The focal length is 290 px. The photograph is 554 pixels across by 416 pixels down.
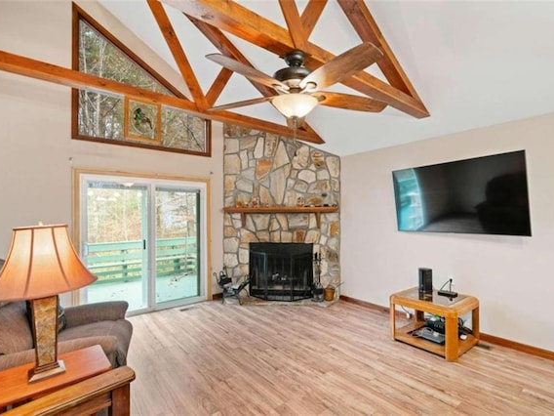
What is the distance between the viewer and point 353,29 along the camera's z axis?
275 cm

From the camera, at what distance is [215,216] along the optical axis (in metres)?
5.02

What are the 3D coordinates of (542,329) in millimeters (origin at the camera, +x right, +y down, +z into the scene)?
(2638, 1204, 2857)

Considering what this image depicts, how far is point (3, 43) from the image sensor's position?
338 centimetres

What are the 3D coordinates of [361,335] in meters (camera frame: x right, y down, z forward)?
(1.00, 1.50, 3.44)

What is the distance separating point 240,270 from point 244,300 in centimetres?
51

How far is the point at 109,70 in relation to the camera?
166 inches

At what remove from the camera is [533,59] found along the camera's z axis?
7.81ft

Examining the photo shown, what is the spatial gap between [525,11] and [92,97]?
4690 millimetres

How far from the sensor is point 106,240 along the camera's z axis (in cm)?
411

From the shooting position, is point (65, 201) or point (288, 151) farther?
point (288, 151)

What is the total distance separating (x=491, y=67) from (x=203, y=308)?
4547 millimetres

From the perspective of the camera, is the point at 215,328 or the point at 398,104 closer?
the point at 398,104

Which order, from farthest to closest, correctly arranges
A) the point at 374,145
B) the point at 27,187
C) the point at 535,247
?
the point at 374,145, the point at 27,187, the point at 535,247

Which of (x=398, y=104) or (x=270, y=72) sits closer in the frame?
(x=398, y=104)

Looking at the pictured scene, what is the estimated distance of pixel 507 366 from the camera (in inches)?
106

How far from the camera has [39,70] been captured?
8.85ft

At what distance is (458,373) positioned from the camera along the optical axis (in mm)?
2592

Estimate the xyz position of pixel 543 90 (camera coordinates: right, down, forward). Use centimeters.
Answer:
(240, -106, 259)

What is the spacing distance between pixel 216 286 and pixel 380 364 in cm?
301

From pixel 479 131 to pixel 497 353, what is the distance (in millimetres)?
2365

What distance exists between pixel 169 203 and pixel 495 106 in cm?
437

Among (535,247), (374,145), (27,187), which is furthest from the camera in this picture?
(374,145)
